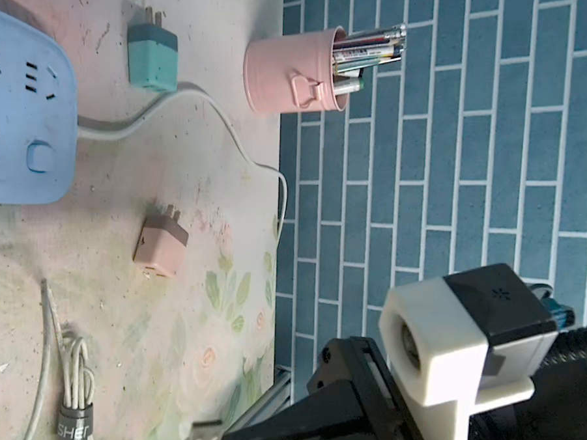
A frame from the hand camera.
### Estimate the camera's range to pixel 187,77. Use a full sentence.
Relative to the camera, pixel 187,77 sits at a depth of 44.2 cm.

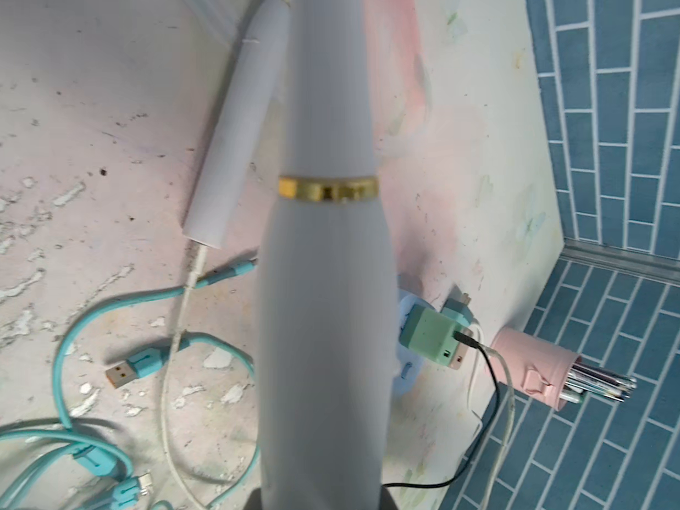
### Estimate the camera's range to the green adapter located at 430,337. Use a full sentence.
Relative to the camera, the green adapter located at 430,337 sits at a depth of 34.5 cm.

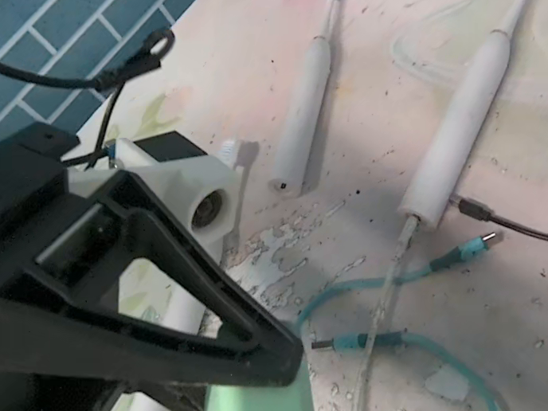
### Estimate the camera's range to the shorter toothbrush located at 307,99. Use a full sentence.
Relative to the camera, the shorter toothbrush located at 307,99 sits at a depth of 41.6 cm.

